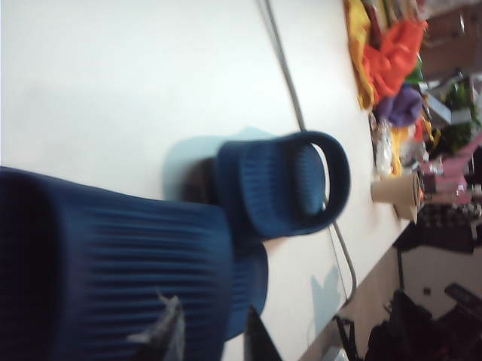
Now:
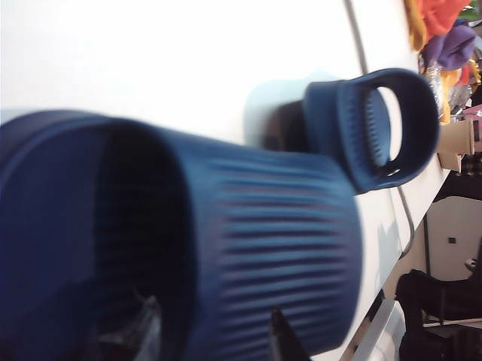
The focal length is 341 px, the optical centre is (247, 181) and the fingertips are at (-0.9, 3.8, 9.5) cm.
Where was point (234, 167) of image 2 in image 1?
[107, 214]
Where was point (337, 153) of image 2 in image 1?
[237, 204]
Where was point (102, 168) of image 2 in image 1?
out of view
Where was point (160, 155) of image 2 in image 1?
[41, 201]
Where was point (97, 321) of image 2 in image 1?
out of view
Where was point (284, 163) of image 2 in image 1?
[163, 212]
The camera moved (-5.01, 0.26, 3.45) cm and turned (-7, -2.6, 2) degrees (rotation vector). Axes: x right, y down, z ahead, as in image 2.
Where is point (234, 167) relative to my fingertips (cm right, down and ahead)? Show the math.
Match in image 1: (107, 214)
Lens distortion: small
Without the rotation = (107, 214) rotated by (7, 2.6, -2) degrees = (126, 177)
Parallax in x = 126 - 234 = -108 px
Pixels from centre = 126 - 247 = -121 px
Depth = (focal length * move right - pixels from centre * move ahead) / parallax = (341 * (-5.01) - (-121) * 3.45) / (-108) = (-1708.41 - (-417.45)) / (-108) = -1290.96 / (-108) = 12.0 cm
Right of the camera = (x - centre x) * depth / focal length = (234 - 247) * 12.0 / 341 = -0.5 cm
Down from the camera = (y - centre y) * depth / focal length = (167 - 181) * 12.0 / 341 = -0.5 cm
From the fingertips = (right, down, depth) - fingertips = (-0.5, -0.5, 12.0) - (-0.9, 3.8, 9.5) = (0.4, -4.3, 2.5) cm
Would closing now pinch that exact spot? no
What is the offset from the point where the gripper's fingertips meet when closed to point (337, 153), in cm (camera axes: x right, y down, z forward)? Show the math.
Match in image 1: (237, 204)
Lens distortion: small
Without the rotation = (237, 204) rotated by (7, 2.6, -2) degrees = (253, 162)
Parallax in x = 253 - 337 = -84 px
Pixels from centre = 253 - 247 = 6 px
Depth = (focal length * move right - pixels from centre * move ahead) / parallax = (341 * (-5.01) - 6 * 3.45) / (-84) = (-1708.41 - 20.7) / (-84) = -1729.11 / (-84) = 20.6 cm
Right of the camera = (x - centre x) * depth / focal length = (337 - 247) * 20.6 / 341 = 5.4 cm
Down from the camera = (y - centre y) * depth / focal length = (153 - 181) * 20.6 / 341 = -1.7 cm
From the fingertips = (right, down, depth) - fingertips = (5.4, -1.7, 20.6) - (-0.9, 3.8, 9.5) = (6.3, -5.5, 11.1) cm
Would closing now pinch that exact spot? no
